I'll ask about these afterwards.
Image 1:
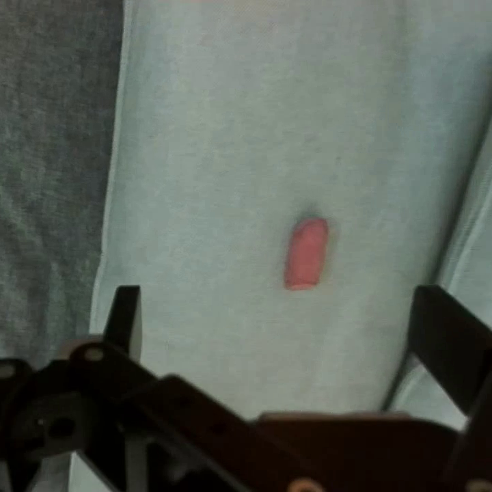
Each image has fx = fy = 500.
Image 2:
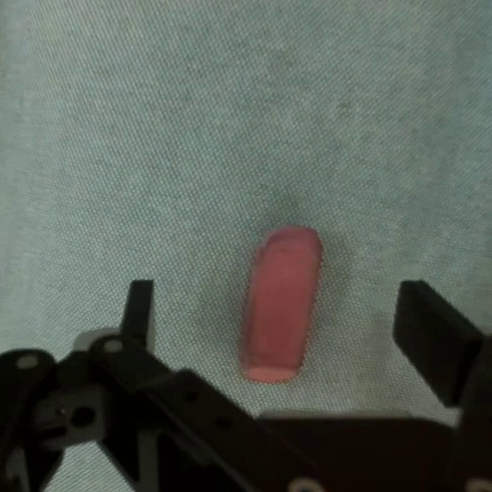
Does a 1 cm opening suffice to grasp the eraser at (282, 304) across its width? No.
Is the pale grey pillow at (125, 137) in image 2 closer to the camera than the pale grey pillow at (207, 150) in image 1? Yes.
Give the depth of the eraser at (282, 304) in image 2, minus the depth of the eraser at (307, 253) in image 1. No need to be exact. -18 cm.
